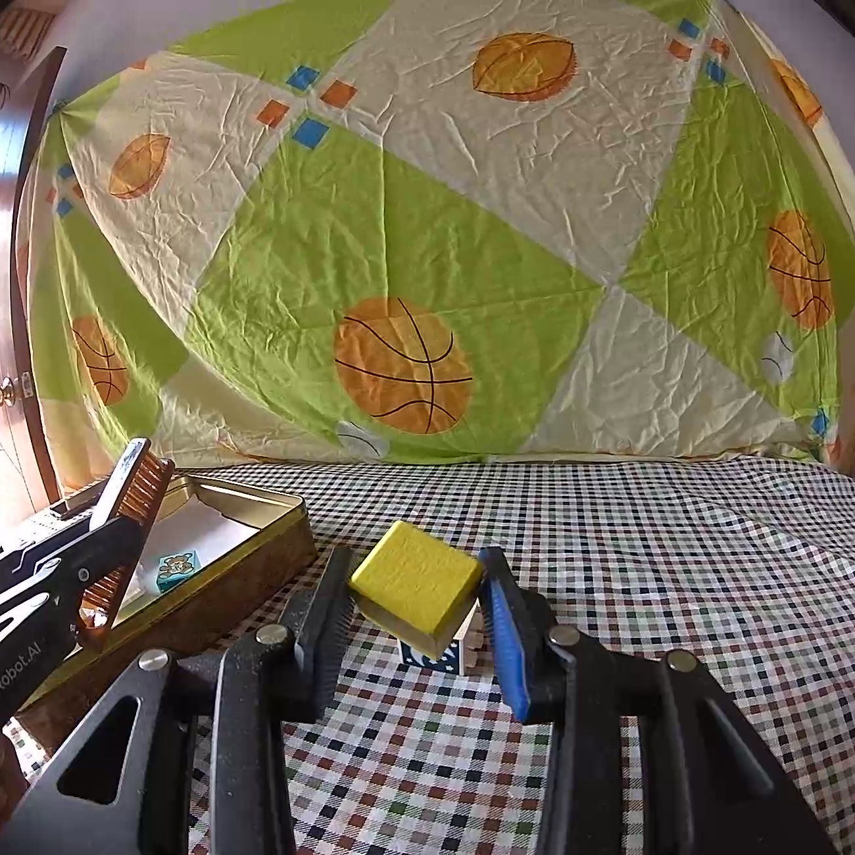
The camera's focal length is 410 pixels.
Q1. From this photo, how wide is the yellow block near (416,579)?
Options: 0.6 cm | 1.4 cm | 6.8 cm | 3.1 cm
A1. 3.1 cm

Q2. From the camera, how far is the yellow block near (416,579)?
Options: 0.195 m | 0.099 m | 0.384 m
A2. 0.099 m

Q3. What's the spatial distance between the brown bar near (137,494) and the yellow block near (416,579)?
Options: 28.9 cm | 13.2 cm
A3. 13.2 cm

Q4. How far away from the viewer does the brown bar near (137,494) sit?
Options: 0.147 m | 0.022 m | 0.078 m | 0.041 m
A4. 0.147 m

